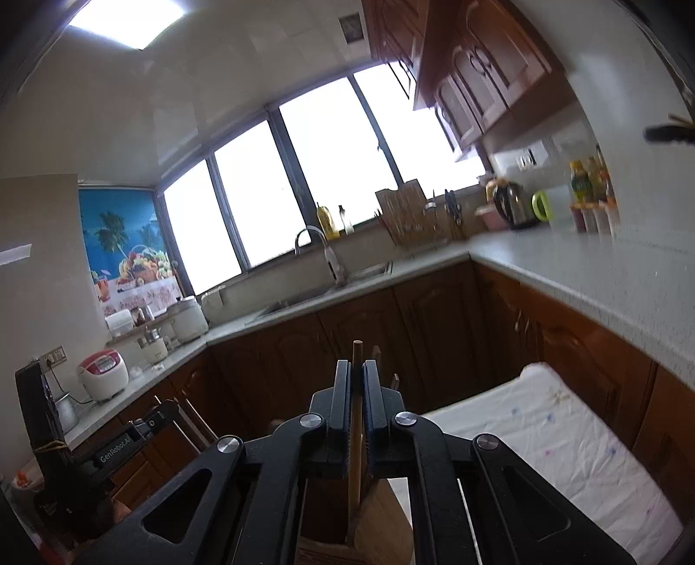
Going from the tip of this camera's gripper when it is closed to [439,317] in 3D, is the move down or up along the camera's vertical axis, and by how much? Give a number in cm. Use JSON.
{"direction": "down", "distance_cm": 4.6}

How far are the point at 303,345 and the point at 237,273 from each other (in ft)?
3.619

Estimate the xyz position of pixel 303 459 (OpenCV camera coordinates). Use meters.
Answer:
(-0.014, 0.045, 0.065)

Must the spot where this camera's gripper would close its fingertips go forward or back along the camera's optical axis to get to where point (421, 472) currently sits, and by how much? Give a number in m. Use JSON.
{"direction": "back", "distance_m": 0.075}

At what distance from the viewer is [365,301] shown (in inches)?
44.77

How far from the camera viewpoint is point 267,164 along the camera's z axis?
1.764 m

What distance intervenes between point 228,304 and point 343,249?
984 millimetres

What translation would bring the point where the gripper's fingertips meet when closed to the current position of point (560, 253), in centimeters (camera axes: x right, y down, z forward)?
(52.4, -14.9, 38.9)

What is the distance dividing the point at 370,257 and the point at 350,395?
156.1 cm

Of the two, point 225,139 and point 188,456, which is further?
point 225,139

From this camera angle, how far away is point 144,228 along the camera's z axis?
5.600ft

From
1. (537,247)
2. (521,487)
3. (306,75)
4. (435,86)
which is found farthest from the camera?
(306,75)

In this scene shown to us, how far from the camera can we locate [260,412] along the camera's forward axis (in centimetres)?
141.2

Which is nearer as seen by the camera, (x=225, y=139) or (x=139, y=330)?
(x=139, y=330)

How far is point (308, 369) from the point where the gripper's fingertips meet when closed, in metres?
1.205

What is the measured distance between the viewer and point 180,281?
2.027 meters

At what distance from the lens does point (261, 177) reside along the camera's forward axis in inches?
70.71

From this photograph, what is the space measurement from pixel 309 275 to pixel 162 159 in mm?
1642

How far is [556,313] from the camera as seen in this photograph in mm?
422

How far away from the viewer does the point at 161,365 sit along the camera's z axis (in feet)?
3.570

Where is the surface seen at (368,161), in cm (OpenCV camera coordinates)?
(10.8, -93.5, 165.8)

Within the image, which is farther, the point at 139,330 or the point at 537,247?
the point at 139,330

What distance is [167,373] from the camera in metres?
1.011

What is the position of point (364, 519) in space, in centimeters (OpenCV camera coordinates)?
(0.7, 14.3, 12.9)

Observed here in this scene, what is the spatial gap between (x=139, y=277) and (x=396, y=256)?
191.8 centimetres

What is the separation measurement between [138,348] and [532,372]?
71.63 inches

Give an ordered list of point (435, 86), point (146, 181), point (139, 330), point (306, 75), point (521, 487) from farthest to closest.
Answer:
point (146, 181) > point (306, 75) > point (139, 330) > point (435, 86) > point (521, 487)
